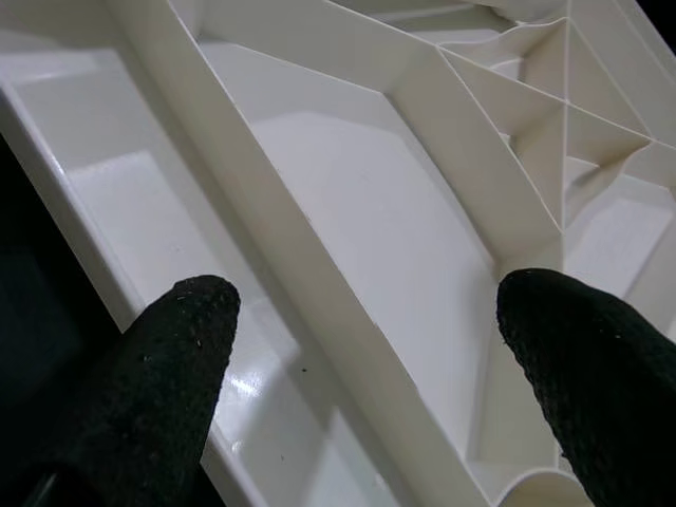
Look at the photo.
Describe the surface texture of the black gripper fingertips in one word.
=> Bumpy
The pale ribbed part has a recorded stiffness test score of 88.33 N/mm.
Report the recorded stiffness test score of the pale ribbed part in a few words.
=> 88.33 N/mm
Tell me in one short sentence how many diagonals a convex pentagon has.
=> A convex pentagon has five diagonals.
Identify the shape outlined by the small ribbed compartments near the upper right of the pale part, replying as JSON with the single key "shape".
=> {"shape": "triangle"}
How far does the spot at (476, 216) lie from the point of view of this shot?
=> 20.5cm.
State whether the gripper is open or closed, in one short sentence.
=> The gripper is open.
Which of the two, the spot at (165, 89) or the spot at (378, 110), is further from the camera?
=> The spot at (378, 110).
